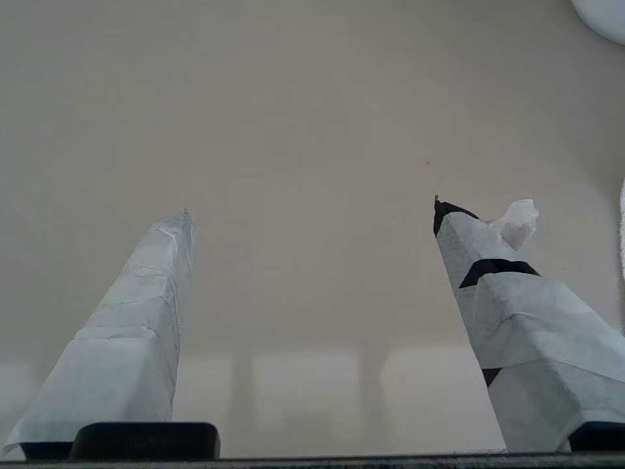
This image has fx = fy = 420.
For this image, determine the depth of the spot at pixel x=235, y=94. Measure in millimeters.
261
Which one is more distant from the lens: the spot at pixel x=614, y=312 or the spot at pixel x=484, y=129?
spot at pixel x=484, y=129
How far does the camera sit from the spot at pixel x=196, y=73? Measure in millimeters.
267
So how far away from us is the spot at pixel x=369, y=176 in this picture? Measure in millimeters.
244
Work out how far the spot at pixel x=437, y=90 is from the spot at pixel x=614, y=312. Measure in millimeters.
156
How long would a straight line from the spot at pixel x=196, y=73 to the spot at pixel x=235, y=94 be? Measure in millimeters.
32
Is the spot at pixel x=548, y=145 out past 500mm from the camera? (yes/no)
no
